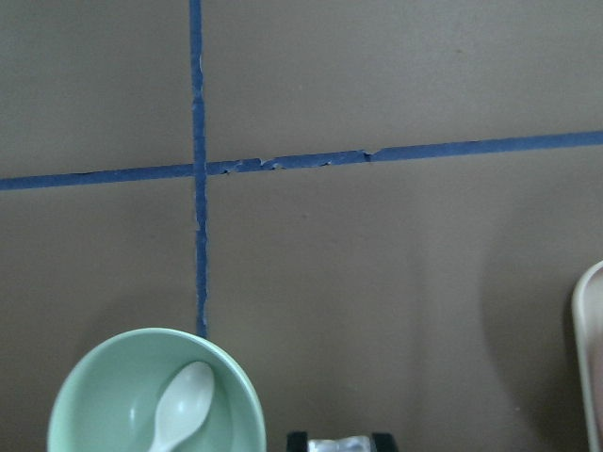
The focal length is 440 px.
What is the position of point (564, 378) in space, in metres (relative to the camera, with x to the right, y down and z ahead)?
(0.174, 0.102, 0.288)

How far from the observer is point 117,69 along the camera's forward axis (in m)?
0.358

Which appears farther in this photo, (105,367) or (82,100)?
(82,100)

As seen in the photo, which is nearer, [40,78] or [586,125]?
[586,125]

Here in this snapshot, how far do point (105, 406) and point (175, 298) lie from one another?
8.4 cm

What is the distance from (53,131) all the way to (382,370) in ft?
1.053

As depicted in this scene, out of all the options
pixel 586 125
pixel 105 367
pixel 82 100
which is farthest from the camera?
pixel 82 100

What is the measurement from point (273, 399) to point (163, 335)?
9.4cm

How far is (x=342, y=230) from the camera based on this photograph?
31.9 cm

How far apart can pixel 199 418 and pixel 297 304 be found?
0.101m

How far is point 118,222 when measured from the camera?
0.340 metres

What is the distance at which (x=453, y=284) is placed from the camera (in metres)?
0.305

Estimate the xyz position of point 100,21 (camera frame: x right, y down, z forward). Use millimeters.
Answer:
(-171, -172, 366)

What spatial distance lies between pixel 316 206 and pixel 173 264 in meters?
0.116

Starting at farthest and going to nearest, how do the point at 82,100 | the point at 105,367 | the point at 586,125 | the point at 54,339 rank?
the point at 82,100, the point at 54,339, the point at 586,125, the point at 105,367

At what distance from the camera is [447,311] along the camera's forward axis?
0.303 m

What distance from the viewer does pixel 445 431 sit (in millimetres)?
293

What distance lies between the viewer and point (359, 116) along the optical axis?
32.8 centimetres

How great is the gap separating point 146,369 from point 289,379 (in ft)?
0.331

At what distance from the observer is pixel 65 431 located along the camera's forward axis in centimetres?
27.4

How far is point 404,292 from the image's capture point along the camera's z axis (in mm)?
308

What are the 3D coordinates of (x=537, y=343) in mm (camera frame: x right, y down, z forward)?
(158, 80, 293)
